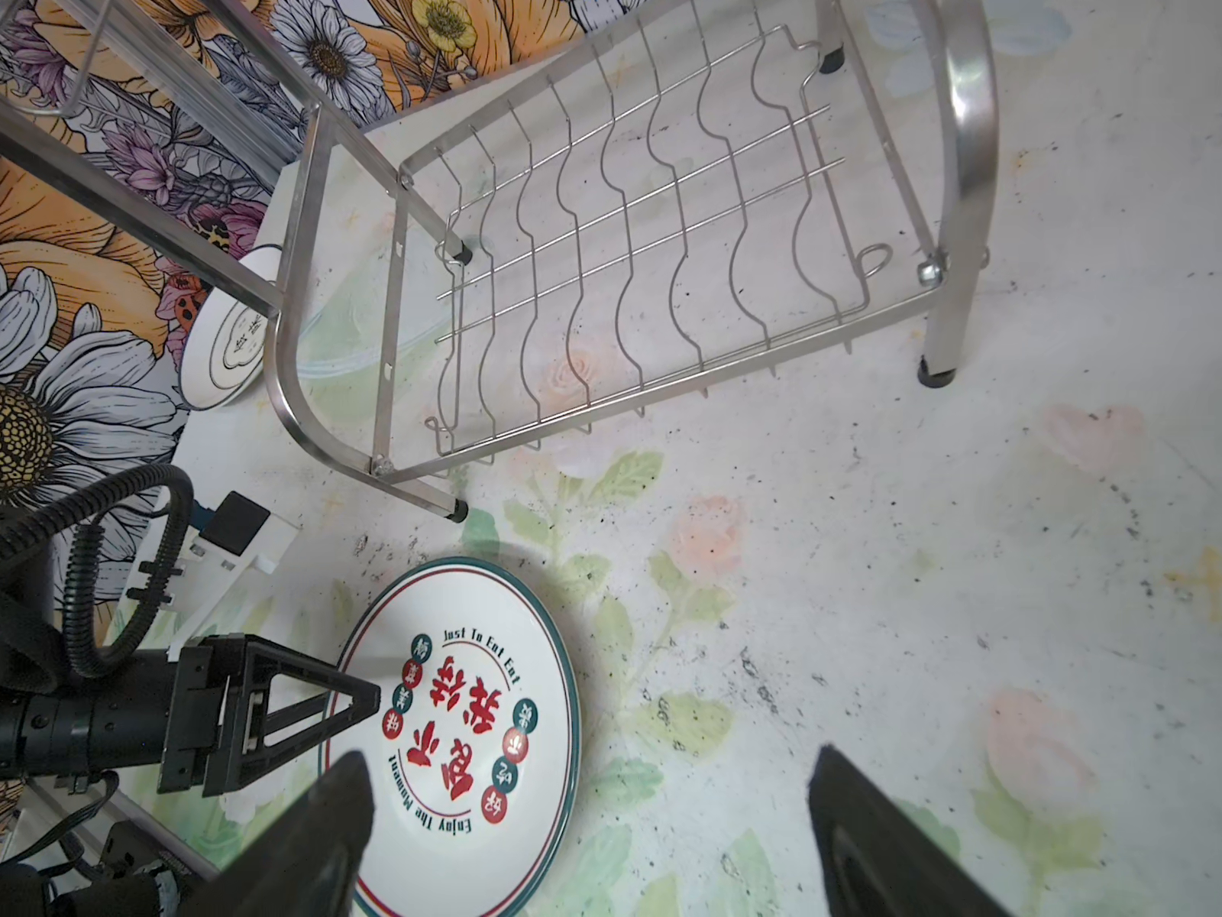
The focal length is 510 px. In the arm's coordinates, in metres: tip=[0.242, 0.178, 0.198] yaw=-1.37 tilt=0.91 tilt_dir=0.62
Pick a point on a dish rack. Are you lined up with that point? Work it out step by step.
Dish rack: at (596, 329)
Spot straight below the gripper: (766, 713)
Offset right in the picture: about -0.092 m
Offset up in the picture: about 0.230 m
Picture right, in the arm's axes = (cos(yaw), sin(yaw)) = (cos(-1.37), sin(-1.37)) = (0.199, -0.980)
Picture up, in the arm's axes = (-sin(yaw), cos(yaw)) = (0.980, 0.199)
Move = offset right * picture right + offset up * picture up = -0.092 * (0.199, -0.980) + 0.230 * (0.980, 0.199) = (0.207, 0.136) m
Target = tip + move = (0.242, 0.178) + (0.207, 0.136) = (0.449, 0.314) m
Distance to move = sqrt(0.207^2 + 0.136^2) = 0.248 m
Lined up (within 0.02 m)? 0.248 >= 0.02, so no
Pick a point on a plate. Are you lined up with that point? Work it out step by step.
Plate: at (468, 746)
Spot straight below the gripper: (766, 713)
Offset right in the picture: about -0.181 m
Offset up in the picture: about -0.024 m
Picture right, in the arm's axes = (cos(yaw), sin(yaw)) = (cos(-1.37), sin(-1.37)) = (0.199, -0.980)
Picture up, in the arm's axes = (-sin(yaw), cos(yaw)) = (0.980, 0.199)
Move = offset right * picture right + offset up * picture up = -0.181 * (0.199, -0.980) + (-0.024) * (0.980, 0.199) = (-0.060, 0.173) m
Target = tip + move = (0.242, 0.178) + (-0.060, 0.173) = (0.182, 0.351) m
Distance to move = sqrt((-0.060)^2 + 0.173^2) = 0.183 m
Lined up (within 0.02 m)? 0.183 >= 0.02, so no
